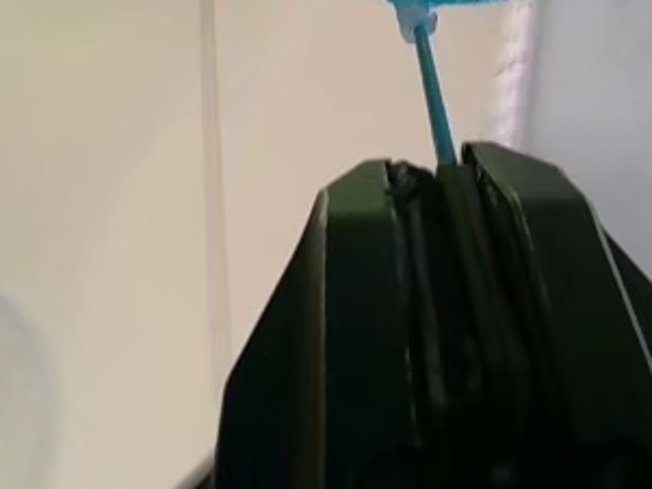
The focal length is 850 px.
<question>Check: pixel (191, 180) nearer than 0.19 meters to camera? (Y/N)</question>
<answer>N</answer>
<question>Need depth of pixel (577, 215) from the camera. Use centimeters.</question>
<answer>7.2 centimeters</answer>
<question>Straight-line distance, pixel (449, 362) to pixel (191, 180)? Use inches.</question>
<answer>10.7 inches</answer>
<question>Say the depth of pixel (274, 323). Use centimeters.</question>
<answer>6.8 centimeters</answer>
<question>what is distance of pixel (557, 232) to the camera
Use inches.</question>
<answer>2.7 inches</answer>
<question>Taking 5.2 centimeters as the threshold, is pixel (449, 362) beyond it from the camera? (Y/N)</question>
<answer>Y</answer>
